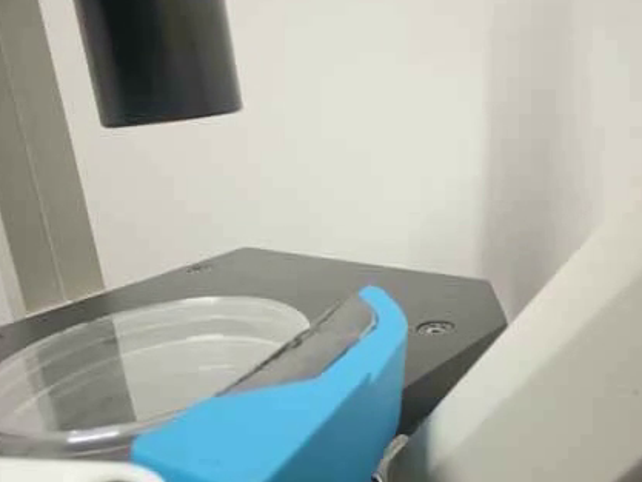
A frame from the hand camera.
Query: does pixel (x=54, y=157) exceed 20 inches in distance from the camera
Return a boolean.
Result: false
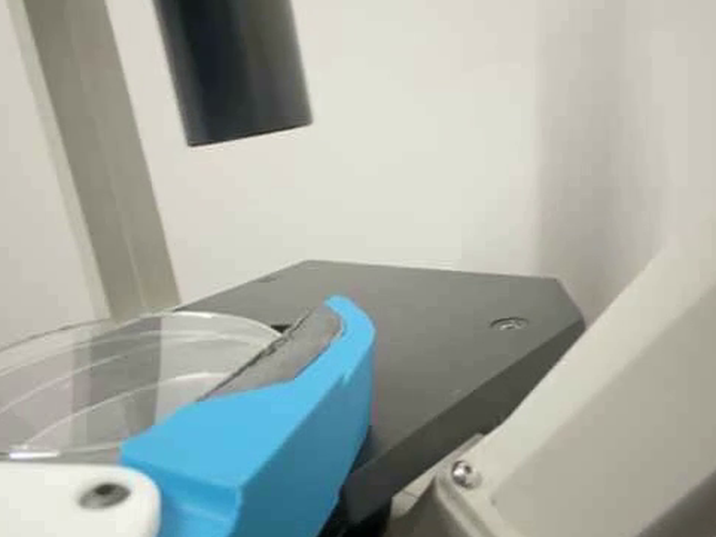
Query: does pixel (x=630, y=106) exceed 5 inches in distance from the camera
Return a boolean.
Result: true
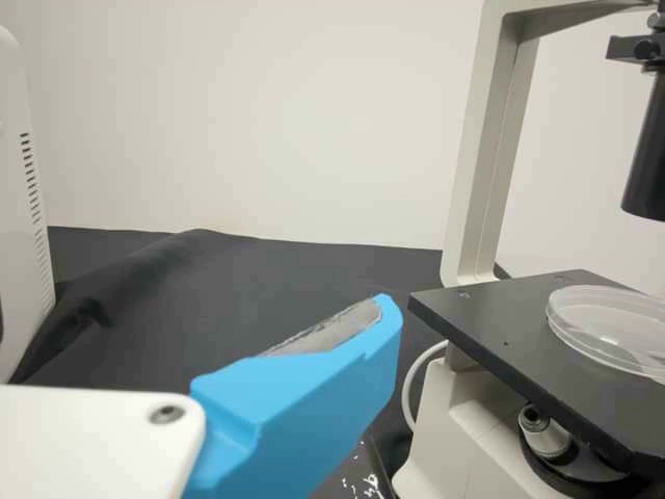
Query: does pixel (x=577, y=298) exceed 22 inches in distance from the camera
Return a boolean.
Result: false
